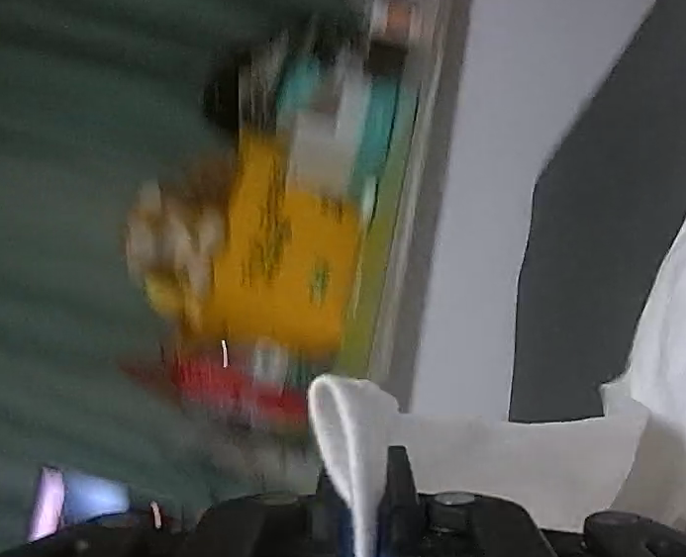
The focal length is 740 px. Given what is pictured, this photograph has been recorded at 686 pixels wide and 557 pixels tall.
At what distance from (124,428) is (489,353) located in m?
0.81

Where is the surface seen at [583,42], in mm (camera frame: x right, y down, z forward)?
(348, -346, 993)

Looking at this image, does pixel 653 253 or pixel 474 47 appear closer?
pixel 653 253

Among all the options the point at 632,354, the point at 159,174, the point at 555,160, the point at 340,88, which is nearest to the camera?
the point at 632,354

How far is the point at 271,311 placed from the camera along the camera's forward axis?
3.739 feet

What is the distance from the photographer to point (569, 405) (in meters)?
0.53

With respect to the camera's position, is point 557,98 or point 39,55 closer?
point 557,98

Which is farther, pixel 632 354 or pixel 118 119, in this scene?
pixel 118 119

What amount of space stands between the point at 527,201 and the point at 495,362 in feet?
0.69

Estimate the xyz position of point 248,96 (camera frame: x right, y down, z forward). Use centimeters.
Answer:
(-18.3, -35.4, 139.2)

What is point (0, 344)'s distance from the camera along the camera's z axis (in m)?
1.29

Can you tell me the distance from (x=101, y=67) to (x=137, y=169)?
0.955ft

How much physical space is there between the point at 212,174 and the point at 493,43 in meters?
0.53

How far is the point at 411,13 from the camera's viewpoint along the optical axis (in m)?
1.27

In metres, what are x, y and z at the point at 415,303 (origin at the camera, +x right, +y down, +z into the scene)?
(0.073, 0.025, 0.747)

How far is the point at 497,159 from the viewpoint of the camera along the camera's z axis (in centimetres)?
85.5

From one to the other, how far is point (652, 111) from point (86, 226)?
3.866ft

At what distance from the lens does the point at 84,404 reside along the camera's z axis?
129.1 cm

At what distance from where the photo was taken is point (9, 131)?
145.7 centimetres

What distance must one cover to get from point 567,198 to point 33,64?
4.424ft

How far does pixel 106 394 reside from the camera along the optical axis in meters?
1.30

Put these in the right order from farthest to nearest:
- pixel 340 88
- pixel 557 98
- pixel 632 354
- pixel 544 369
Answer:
pixel 340 88
pixel 557 98
pixel 544 369
pixel 632 354

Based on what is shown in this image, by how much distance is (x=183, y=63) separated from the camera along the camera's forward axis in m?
1.58
